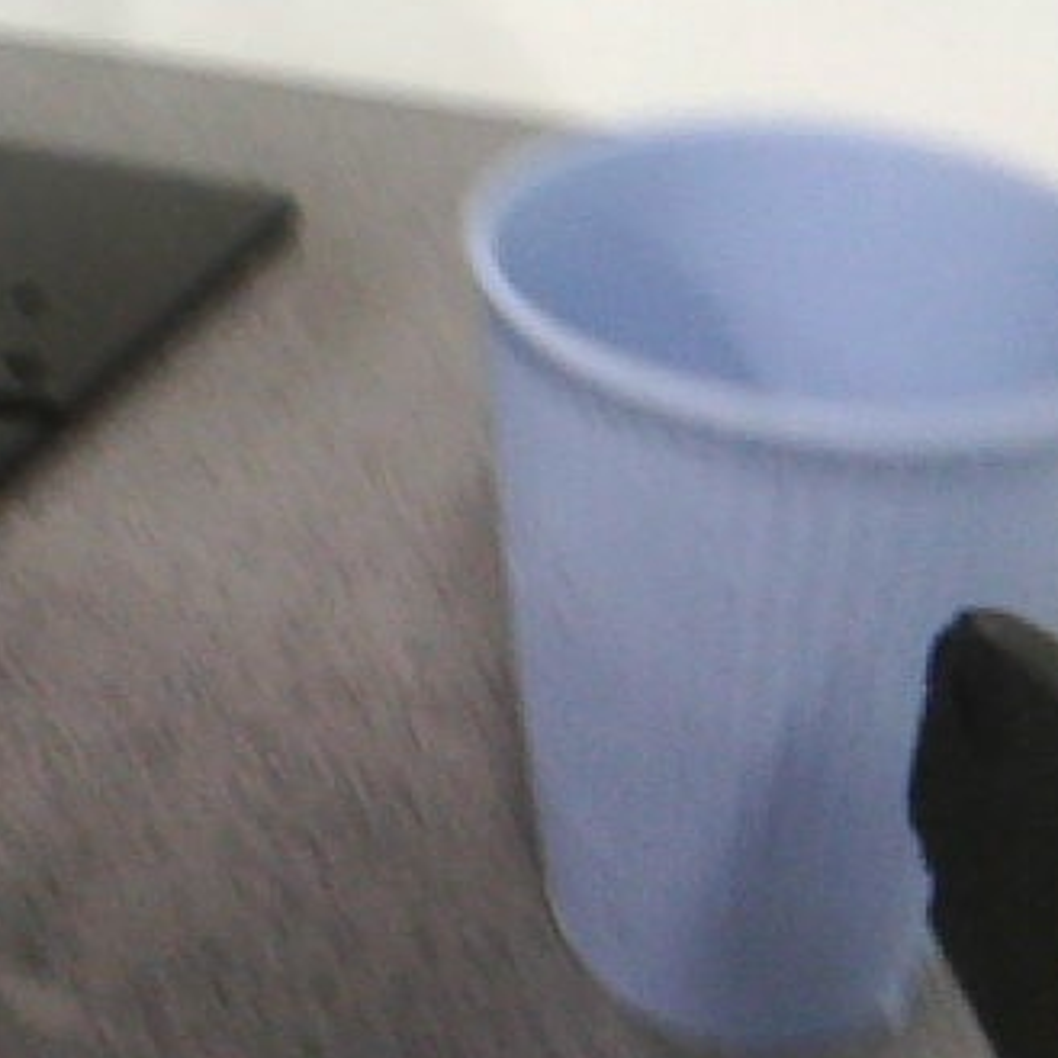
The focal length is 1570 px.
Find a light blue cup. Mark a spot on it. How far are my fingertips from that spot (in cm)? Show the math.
Where the fingertips would meet: at (355, 734), depth ≈ 11.7 cm
Light blue cup: at (831, 374), depth ≈ 24.3 cm
Forward = object depth - fingertip depth = 24.3 - 11.7 = 12.6 cm
Right of the fingertips ≈ 7.4 cm
Down from the fingertips ≈ -2.1 cm
Distance = √(forward² + right² + down²) = √(12.6² + 7.4² + (-2.1)²) = 14.8 cm
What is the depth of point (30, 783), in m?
0.261
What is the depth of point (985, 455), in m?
0.172
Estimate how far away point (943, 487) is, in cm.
17.4
